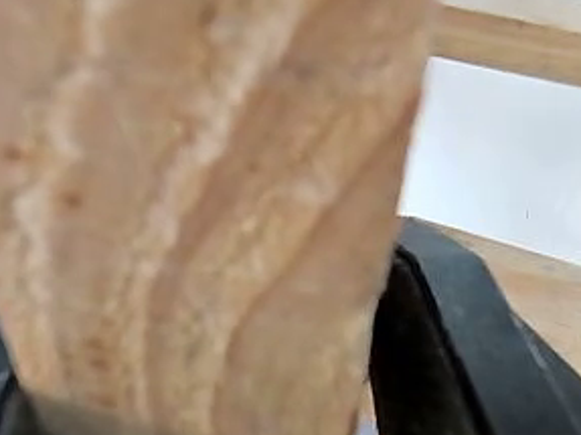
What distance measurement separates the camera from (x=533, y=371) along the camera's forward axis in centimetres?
6.3

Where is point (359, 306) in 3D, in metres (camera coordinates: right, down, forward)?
(0.006, 0.008, 0.057)

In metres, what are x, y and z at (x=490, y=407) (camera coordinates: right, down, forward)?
(0.018, 0.017, 0.059)

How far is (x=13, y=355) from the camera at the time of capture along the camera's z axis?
55 millimetres

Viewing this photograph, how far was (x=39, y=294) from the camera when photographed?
0.174ft

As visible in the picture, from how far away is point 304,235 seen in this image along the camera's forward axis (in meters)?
0.054

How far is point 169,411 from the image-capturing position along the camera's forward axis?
5.9cm

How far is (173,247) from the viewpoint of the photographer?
53 millimetres

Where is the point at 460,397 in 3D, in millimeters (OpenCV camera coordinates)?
(16, 17, 60)

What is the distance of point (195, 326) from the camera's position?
0.056m

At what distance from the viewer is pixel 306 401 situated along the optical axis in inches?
2.40

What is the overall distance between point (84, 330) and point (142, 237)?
0.011 meters

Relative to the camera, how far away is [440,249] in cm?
7.5

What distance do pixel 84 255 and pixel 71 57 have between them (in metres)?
0.017
